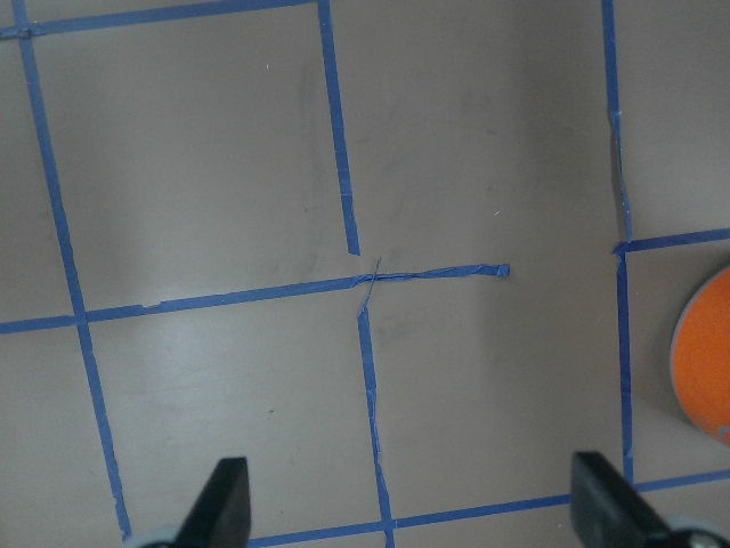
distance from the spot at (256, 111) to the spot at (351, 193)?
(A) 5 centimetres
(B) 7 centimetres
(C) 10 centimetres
(C) 10 centimetres
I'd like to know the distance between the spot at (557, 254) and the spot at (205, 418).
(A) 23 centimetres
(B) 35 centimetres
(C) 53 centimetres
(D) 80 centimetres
(B) 35 centimetres
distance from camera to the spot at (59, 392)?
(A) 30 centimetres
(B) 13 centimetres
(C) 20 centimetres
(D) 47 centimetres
(D) 47 centimetres
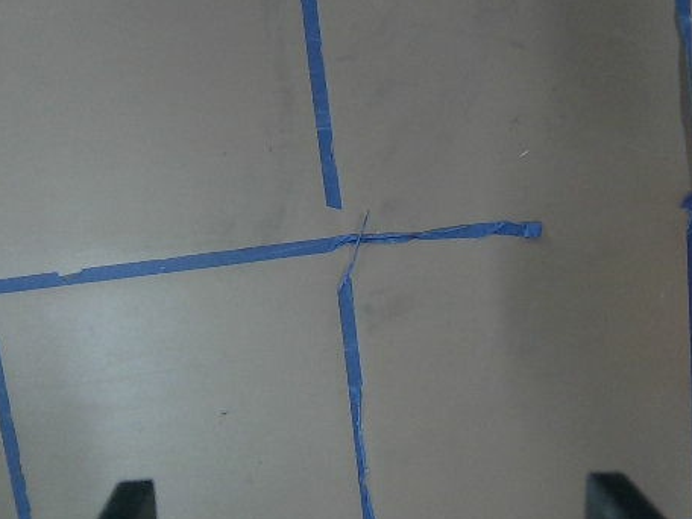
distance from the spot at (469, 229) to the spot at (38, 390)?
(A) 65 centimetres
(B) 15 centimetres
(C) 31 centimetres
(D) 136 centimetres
(C) 31 centimetres
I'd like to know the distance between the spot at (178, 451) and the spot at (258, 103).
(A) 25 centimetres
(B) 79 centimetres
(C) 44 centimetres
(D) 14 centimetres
(A) 25 centimetres
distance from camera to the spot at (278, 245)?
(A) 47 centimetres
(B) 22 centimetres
(A) 47 centimetres
